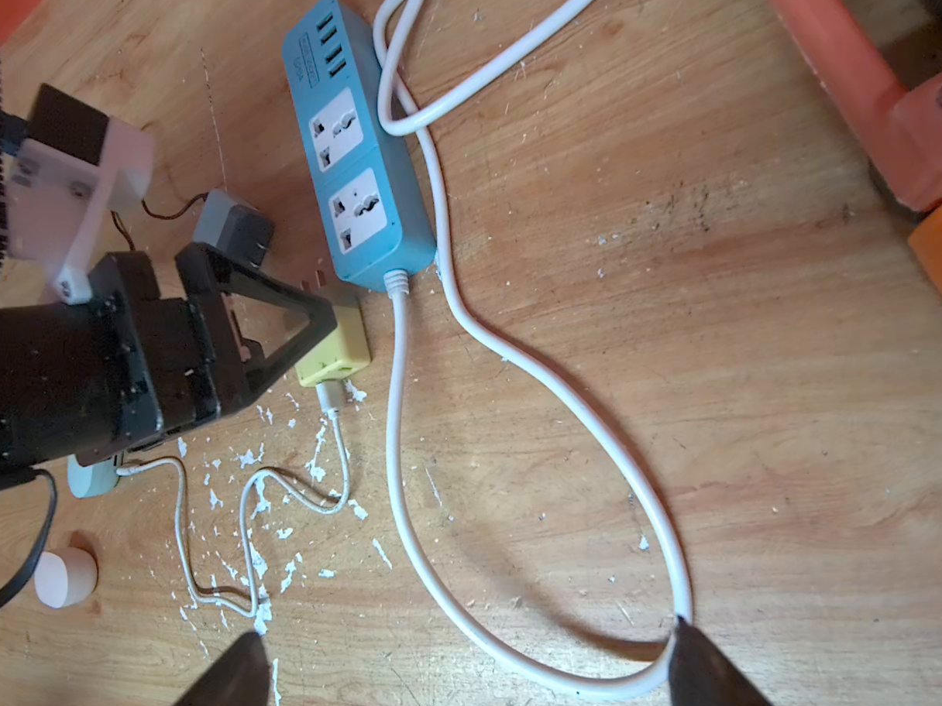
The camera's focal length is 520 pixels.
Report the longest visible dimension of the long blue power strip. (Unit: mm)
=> 162 mm
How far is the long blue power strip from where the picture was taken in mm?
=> 282 mm
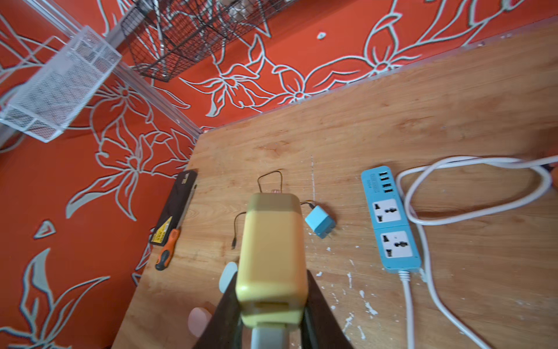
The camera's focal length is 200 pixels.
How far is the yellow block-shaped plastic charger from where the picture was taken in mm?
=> 69 mm
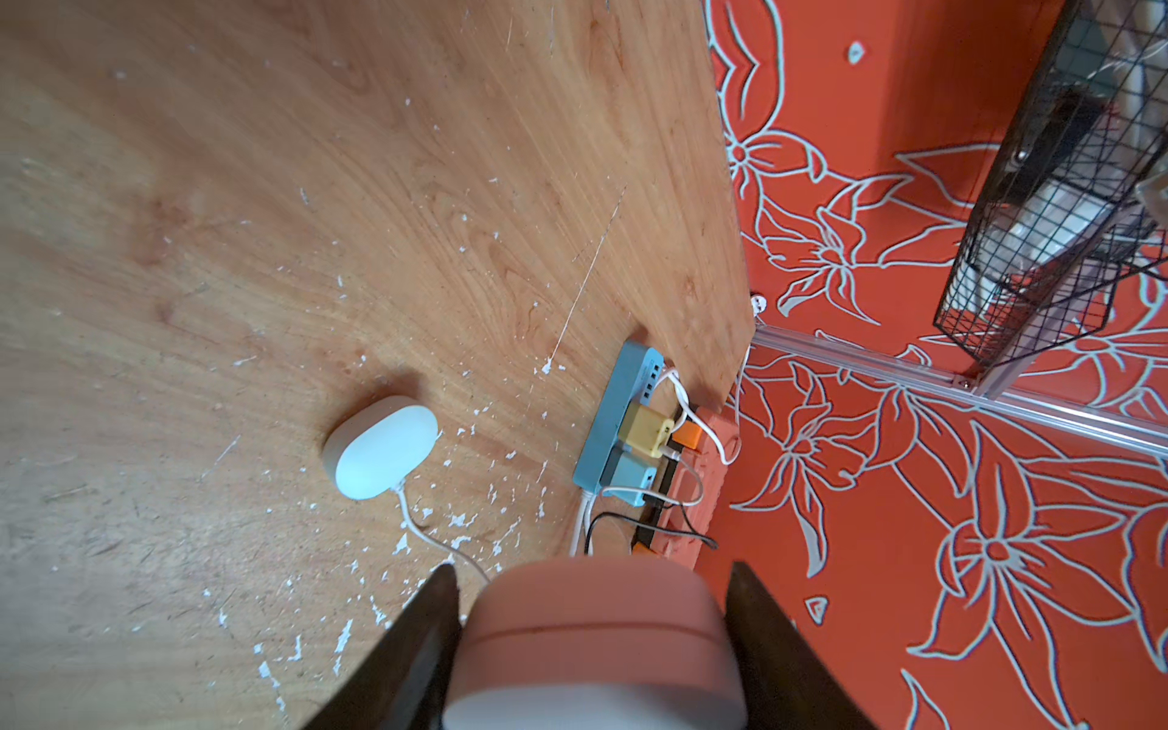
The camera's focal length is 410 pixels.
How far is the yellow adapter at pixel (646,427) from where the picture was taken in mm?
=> 412 mm
